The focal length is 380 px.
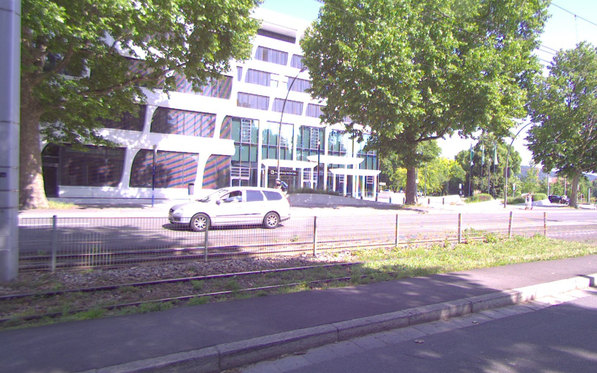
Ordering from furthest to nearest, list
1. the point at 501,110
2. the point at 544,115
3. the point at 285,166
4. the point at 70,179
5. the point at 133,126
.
the point at 285,166 → the point at 544,115 → the point at 133,126 → the point at 70,179 → the point at 501,110

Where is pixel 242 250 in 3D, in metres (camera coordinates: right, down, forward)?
(-1.31, 1.47, 8.99)

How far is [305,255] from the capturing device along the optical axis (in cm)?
827

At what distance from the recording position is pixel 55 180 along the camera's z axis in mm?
29279

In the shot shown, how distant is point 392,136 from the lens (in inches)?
1128

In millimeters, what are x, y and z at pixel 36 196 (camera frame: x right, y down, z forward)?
(-12583, 486, 18854)

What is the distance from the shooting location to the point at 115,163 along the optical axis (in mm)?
37484

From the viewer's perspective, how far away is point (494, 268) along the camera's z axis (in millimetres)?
6799

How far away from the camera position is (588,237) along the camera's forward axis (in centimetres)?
1258

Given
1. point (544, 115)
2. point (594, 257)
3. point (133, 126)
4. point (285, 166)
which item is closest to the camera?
point (594, 257)

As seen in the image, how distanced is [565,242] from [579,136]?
1781 inches

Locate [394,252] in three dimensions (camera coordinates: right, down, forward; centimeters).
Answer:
(230, 151, 887)

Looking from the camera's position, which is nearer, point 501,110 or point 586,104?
point 501,110

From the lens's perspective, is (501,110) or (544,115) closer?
(501,110)

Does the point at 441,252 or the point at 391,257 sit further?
the point at 441,252

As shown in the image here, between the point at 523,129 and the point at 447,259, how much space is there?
1710 inches

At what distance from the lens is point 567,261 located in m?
7.68

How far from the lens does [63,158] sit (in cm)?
2944

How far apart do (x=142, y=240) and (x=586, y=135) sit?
48.4 m

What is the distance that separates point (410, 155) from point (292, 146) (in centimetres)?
3048

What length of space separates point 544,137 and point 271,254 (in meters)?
45.4

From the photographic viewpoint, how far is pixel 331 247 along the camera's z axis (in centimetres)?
1003

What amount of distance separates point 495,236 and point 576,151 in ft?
134
